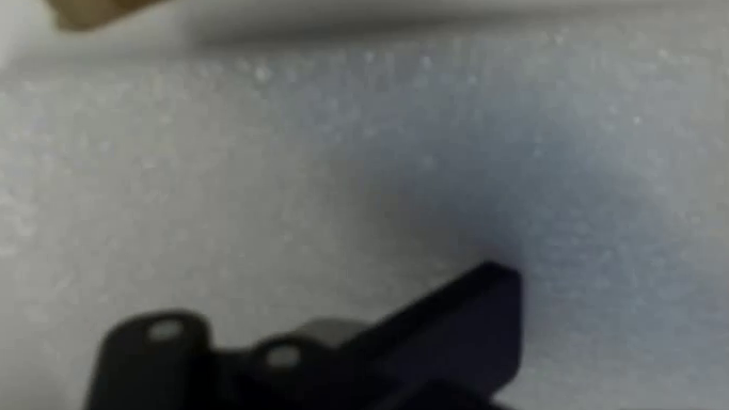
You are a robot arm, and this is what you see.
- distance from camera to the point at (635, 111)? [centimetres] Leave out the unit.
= 12.8
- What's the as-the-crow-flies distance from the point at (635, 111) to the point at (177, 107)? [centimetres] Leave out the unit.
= 8.3
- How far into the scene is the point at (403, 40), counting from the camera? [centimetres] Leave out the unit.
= 13.3
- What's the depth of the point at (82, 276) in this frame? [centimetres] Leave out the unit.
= 17.3
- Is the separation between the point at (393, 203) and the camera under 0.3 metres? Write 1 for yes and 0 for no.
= 1
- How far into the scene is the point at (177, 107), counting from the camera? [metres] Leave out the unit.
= 0.150
